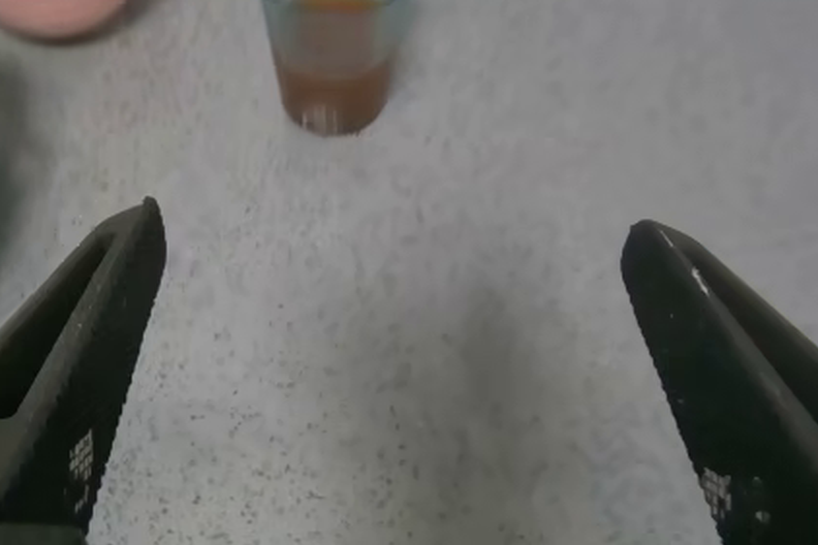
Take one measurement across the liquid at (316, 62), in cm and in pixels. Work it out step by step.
True span ≈ 6.7 cm
Opposite edges: (276, 62), (390, 62)
Apparent span = 390 - 276 = 114 px
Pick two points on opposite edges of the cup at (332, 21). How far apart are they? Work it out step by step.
True span ≈ 7.8 cm
Opposite edges: (264, 9), (401, 35)
Apparent span = √((401 - 264)² + (35 - 9)²) = 139 px
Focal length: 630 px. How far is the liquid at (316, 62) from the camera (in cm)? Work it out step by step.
Depth = focal length × true span / apparent span = 630 × 6.7 / 114 = 37.0 cm
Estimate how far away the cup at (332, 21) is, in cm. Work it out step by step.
Depth = focal length × true span / apparent span = 630 × 7.8 / 139 = 35.4 cm
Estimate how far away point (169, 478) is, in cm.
32.2
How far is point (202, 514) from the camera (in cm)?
31.4
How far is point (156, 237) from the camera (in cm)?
12.0
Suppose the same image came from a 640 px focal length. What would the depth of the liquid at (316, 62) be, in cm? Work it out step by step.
Depth = focal length × true span / apparent span = 640 × 6.7 / 114 = 37.6 cm
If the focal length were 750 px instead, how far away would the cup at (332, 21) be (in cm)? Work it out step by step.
Depth = focal length × true span / apparent span = 750 × 7.8 / 139 = 42.1 cm
